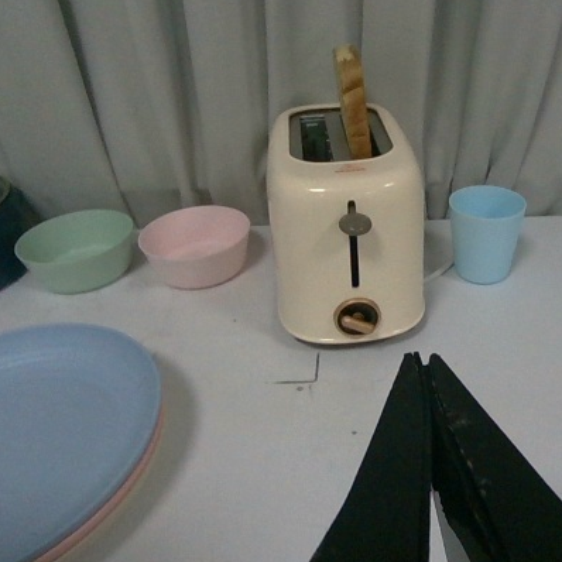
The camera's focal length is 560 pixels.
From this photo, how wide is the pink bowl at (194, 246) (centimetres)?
About 11.2 centimetres

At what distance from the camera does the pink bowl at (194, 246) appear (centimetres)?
About 64.9 centimetres

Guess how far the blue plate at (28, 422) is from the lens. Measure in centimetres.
About 42.7 centimetres

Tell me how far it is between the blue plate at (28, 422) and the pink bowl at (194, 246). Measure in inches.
About 10.5 inches

